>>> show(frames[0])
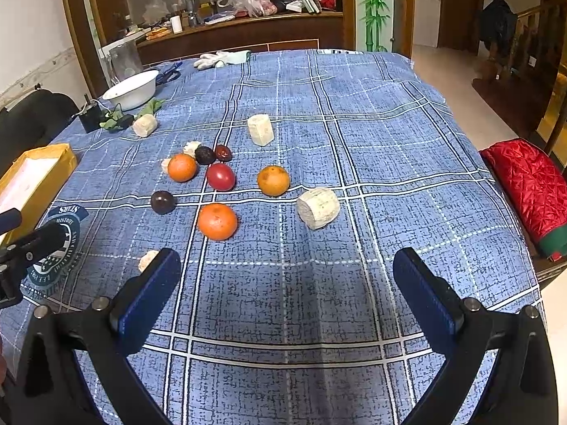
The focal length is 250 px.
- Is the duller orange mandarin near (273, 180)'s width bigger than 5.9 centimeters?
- Nope.
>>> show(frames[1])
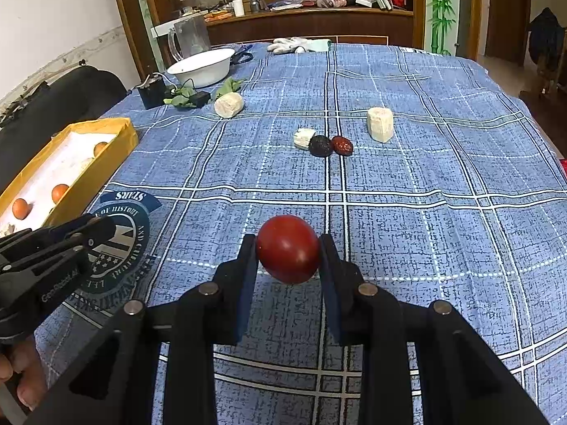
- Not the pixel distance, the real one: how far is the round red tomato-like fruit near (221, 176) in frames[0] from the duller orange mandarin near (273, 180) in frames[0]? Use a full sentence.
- The distance from the round red tomato-like fruit near (221, 176) in frames[0] to the duller orange mandarin near (273, 180) in frames[0] is 5.4 centimeters.
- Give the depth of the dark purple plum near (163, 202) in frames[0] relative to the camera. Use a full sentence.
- The range from the camera to the dark purple plum near (163, 202) in frames[0] is 22.4 centimeters.
